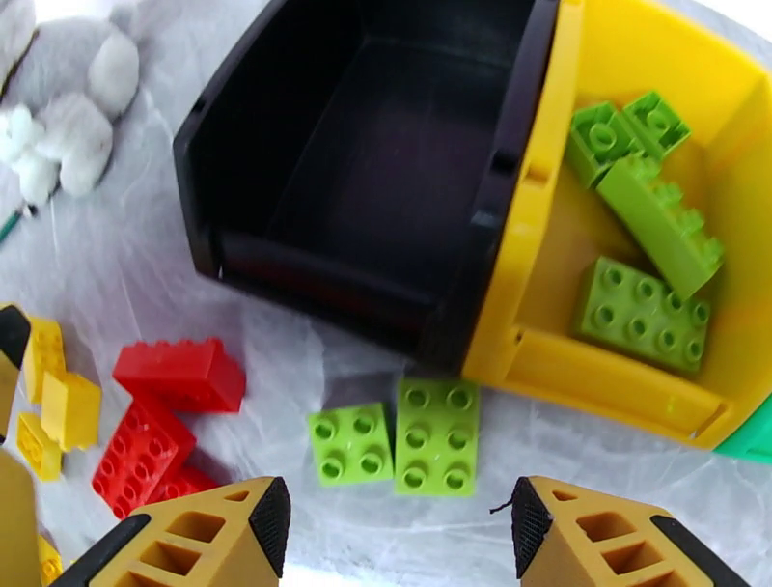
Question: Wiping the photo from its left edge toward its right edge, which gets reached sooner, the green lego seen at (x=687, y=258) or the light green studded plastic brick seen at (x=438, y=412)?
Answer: the light green studded plastic brick

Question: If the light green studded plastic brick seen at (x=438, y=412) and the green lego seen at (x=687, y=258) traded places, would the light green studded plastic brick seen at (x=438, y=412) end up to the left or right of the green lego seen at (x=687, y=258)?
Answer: right

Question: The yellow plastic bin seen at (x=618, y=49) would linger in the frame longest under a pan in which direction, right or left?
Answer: right

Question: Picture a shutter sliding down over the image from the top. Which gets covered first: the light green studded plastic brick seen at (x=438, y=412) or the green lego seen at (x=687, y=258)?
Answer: the green lego

